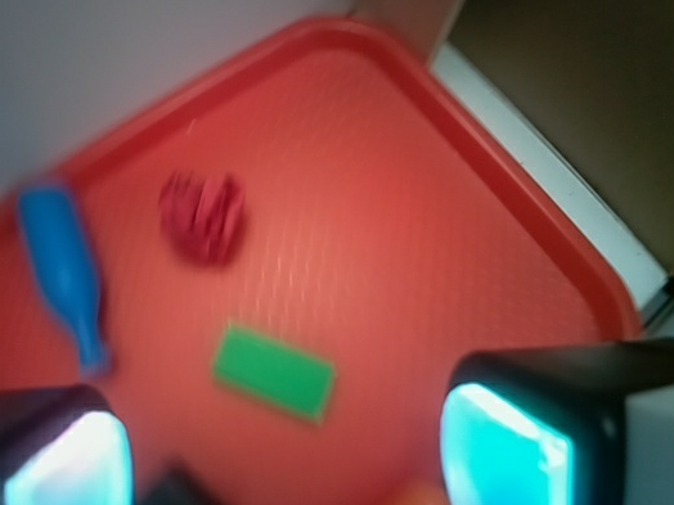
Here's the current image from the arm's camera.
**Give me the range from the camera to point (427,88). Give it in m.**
0.281

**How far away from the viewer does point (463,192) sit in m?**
0.281

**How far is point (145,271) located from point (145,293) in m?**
0.014

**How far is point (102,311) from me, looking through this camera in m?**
0.241

